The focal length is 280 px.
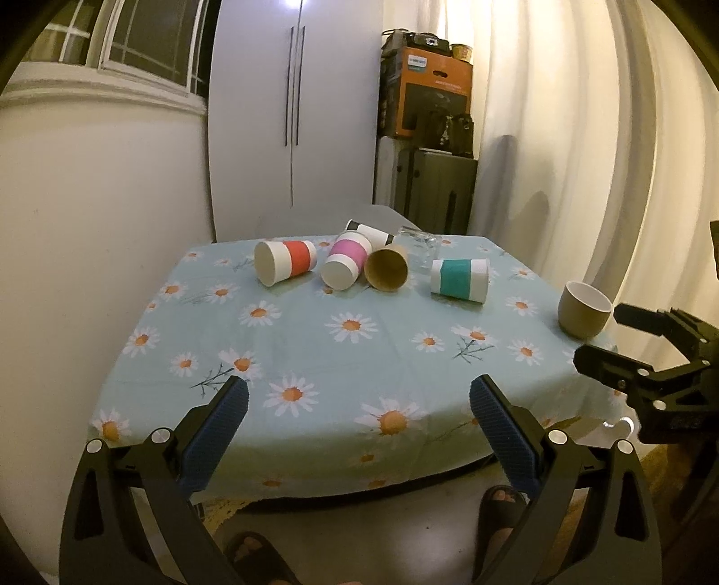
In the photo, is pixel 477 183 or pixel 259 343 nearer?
pixel 259 343

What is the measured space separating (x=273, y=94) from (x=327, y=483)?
67.16 inches

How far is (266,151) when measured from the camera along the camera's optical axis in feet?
4.463

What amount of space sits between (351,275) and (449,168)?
1.026m

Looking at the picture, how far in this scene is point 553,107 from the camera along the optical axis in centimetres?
69.8

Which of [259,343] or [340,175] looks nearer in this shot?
[259,343]

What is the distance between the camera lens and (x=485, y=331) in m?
0.369

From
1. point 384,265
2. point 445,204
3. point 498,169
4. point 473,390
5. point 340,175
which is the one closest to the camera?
point 473,390

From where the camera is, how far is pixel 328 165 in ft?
4.905

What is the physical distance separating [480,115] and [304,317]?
4.609 ft

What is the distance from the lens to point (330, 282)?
0.436 m

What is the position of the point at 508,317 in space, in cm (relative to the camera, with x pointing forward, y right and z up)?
(40.1, 23.5, -2.6)

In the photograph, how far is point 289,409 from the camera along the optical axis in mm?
249

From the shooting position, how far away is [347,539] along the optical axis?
1.377 ft

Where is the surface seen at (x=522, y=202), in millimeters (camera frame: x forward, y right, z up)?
(975, 678, 417)

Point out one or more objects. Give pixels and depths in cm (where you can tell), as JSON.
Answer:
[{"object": "red sleeve", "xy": [302, 257], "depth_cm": 44.8}, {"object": "clear glass tumbler", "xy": [418, 250]}, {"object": "pink sleeve", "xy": [350, 249], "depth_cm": 43.9}, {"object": "bench", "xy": [314, 360], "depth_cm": 31.0}, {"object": "black band", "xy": [389, 239]}, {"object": "plain brown paper cup", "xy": [386, 269], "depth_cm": 45.0}]

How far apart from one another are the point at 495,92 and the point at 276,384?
55.99 inches

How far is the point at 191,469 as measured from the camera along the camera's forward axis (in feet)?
0.195
